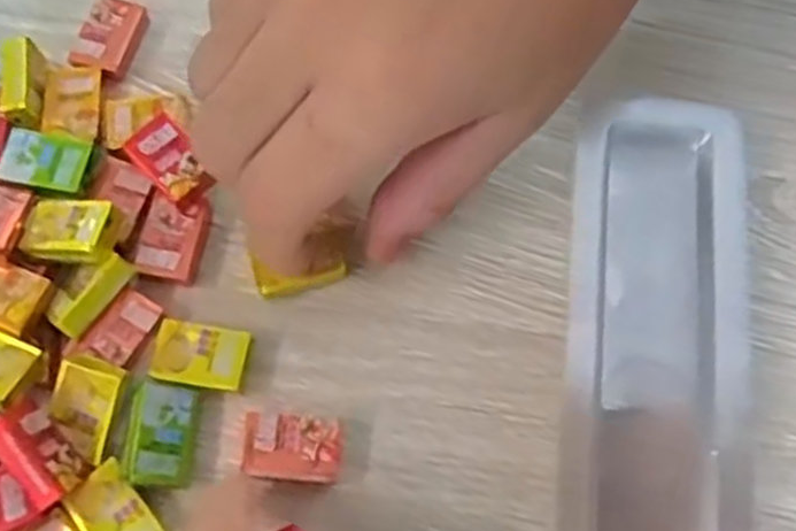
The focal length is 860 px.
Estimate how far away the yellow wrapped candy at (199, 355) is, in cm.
23.9
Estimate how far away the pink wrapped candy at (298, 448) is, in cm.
23.0
